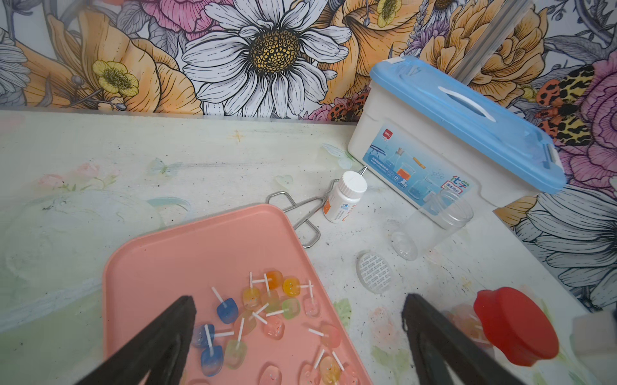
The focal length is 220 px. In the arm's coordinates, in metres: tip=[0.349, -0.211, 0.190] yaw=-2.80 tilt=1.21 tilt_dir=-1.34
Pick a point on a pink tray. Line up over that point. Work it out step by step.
Pink tray: at (170, 263)
Where the gripper would land: (251, 357)
Offset right in the picture: about -0.111 m
Offset up in the picture: about 0.084 m
Picture right, in the arm's axes = (cos(yaw), sin(yaw)) = (cos(-2.80), sin(-2.80)) = (-0.942, -0.335)
Picture up, in the arm's axes = (-sin(yaw), cos(yaw)) = (0.335, -0.942)
Move = offset right * picture right + offset up * picture up = -0.111 * (-0.942, -0.335) + 0.084 * (0.335, -0.942) = (0.133, -0.042) m
Goal = tip + move = (0.349, -0.211) + (0.133, -0.042) = (0.482, -0.253) m
Length of the move = sqrt(0.133^2 + (-0.042)^2) = 0.139 m
Already lined up (within 0.02 m)? 0.139 >= 0.02, so no
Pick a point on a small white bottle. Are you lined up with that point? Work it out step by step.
Small white bottle: at (348, 191)
Where the gripper would land: (251, 357)
Offset right in the picture: about 0.108 m
Offset up in the picture: about 0.185 m
Picture right, in the arm's axes = (cos(yaw), sin(yaw)) = (cos(-2.80), sin(-2.80)) = (-0.942, -0.335)
Picture up, in the arm's axes = (-sin(yaw), cos(yaw)) = (0.335, -0.942)
Move = offset right * picture right + offset up * picture up = 0.108 * (-0.942, -0.335) + 0.185 * (0.335, -0.942) = (-0.040, -0.210) m
Goal = tip + move = (0.349, -0.211) + (-0.040, -0.210) = (0.309, -0.421) m
Length of the move = sqrt((-0.040)^2 + (-0.210)^2) = 0.214 m
Lined up (within 0.02 m)? 0.214 >= 0.02, so no
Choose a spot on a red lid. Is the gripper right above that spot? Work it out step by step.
Red lid: at (517, 326)
Where the gripper would land: (251, 357)
Offset right in the picture: about 0.264 m
Offset up in the picture: about 0.020 m
Picture right, in the arm's axes = (cos(yaw), sin(yaw)) = (cos(-2.80), sin(-2.80)) = (-0.942, -0.335)
Picture up, in the arm's axes = (-sin(yaw), cos(yaw)) = (0.335, -0.942)
Move = offset right * picture right + offset up * picture up = 0.264 * (-0.942, -0.335) + 0.020 * (0.335, -0.942) = (-0.242, -0.107) m
Goal = tip + move = (0.349, -0.211) + (-0.242, -0.107) = (0.107, -0.318) m
Length of the move = sqrt((-0.242)^2 + (-0.107)^2) = 0.265 m
Lined up (within 0.02 m)? 0.265 >= 0.02, so no
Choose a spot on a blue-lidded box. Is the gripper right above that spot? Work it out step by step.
Blue-lidded box: at (435, 138)
Where the gripper would land: (251, 357)
Offset right in the picture: about 0.259 m
Offset up in the picture: about 0.280 m
Picture right, in the arm's axes = (cos(yaw), sin(yaw)) = (cos(-2.80), sin(-2.80)) = (-0.942, -0.335)
Picture up, in the arm's axes = (-sin(yaw), cos(yaw)) = (0.335, -0.942)
Move = offset right * picture right + offset up * picture up = 0.259 * (-0.942, -0.335) + 0.280 * (0.335, -0.942) = (-0.150, -0.351) m
Goal = tip + move = (0.349, -0.211) + (-0.150, -0.351) = (0.199, -0.562) m
Length of the move = sqrt((-0.150)^2 + (-0.351)^2) = 0.382 m
Lined up (within 0.02 m)? 0.382 >= 0.02, so no
